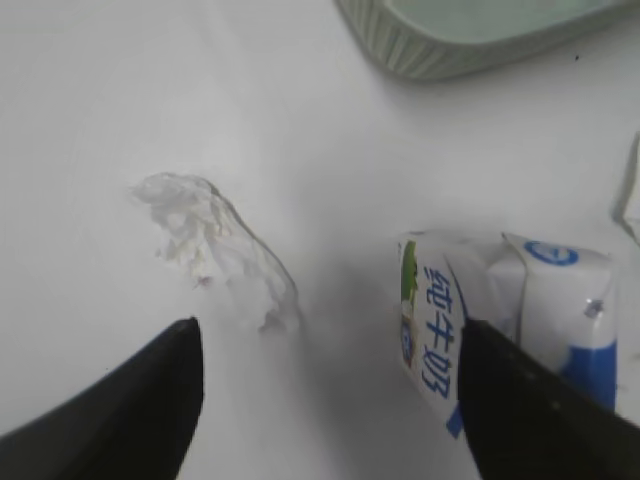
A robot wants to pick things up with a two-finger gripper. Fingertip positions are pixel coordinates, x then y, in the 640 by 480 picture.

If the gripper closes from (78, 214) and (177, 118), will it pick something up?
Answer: No

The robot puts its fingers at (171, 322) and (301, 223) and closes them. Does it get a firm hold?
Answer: Yes

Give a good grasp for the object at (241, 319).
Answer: [[171, 298], [265, 213]]

